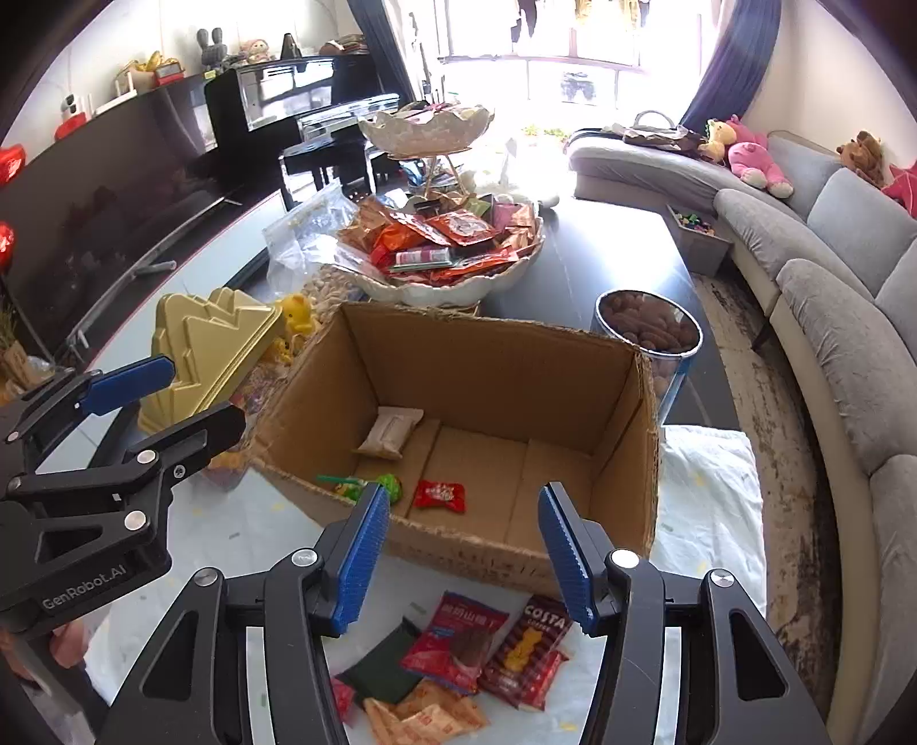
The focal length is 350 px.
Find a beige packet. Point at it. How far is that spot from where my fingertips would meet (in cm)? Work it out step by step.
Where the fingertips would meet: at (466, 491), depth ≈ 12.9 cm
Beige packet: at (390, 431), depth ≈ 31.7 cm
Ahead = object depth - fingertip depth = 31.7 - 12.9 = 18.8 cm
Right of the fingertips ≈ -6.8 cm
Down from the fingertips ≈ -0.3 cm
Straight-line distance = sqrt(ahead^2 + right^2 + down^2) = sqrt(18.8^2 + (-6.8)^2 + (-0.3)^2) = 20.0 cm
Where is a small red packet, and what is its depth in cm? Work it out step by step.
Location: (439, 493)
Opposite edges: (414, 492), (465, 499)
Size in the image = sqrt((465 - 414)^2 + (499 - 492)^2) = 51 px
Actual size ≈ 4.5 cm
Distance = focal length * actual size / size in the image = 350 * 4.5 / 51 = 30.9 cm
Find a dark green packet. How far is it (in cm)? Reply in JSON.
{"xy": [384, 667], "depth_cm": 20.9}
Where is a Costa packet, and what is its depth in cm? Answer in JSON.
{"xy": [526, 654], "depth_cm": 20.5}
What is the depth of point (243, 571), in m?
0.265
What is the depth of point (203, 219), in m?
1.147
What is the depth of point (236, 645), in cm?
5.3
